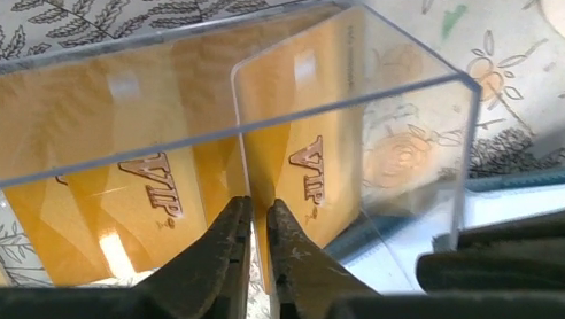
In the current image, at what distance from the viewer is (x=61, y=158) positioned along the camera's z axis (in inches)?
6.06

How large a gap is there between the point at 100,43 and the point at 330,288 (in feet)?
0.332

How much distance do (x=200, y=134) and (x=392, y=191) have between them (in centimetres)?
9.0

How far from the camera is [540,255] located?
0.105 meters

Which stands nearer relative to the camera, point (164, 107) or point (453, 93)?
point (164, 107)

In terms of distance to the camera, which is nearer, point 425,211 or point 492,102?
point 492,102

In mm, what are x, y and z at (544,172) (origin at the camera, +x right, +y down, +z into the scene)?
(106, 5, 203)

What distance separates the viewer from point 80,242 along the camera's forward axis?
0.569ft

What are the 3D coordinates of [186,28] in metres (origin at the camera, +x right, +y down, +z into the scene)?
(-0.029, -0.039, 0.145)

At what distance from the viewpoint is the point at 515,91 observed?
0.193 m

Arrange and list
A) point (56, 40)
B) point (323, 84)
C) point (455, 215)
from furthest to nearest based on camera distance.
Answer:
point (455, 215) > point (323, 84) > point (56, 40)

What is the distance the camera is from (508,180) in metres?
0.204

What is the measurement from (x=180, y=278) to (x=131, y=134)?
0.083 meters

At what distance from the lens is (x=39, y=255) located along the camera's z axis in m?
0.172

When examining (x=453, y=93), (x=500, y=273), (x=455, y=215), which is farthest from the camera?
(x=455, y=215)

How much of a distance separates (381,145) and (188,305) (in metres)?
0.136

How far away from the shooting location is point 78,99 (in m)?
0.147

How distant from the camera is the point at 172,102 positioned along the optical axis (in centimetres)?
15.3

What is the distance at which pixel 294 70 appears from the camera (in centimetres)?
15.8

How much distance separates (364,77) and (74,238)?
116 mm

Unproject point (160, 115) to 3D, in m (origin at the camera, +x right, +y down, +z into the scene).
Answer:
(-0.039, -0.014, 0.154)

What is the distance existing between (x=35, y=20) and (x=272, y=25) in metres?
0.068

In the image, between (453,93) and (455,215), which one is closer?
(453,93)
